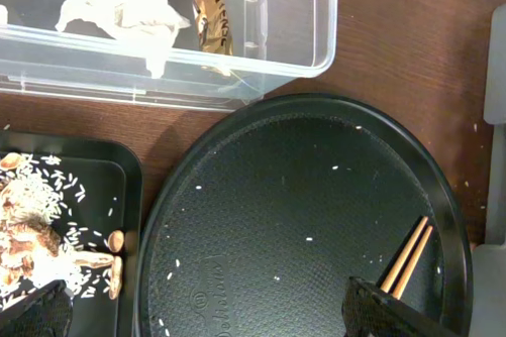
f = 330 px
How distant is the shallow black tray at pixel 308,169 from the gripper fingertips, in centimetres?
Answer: Around 25.9 centimetres, I'd say.
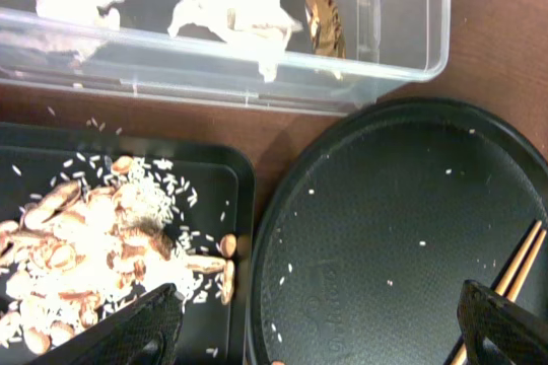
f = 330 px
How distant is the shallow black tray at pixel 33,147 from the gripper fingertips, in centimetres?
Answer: Around 26.1 centimetres, I'd say.
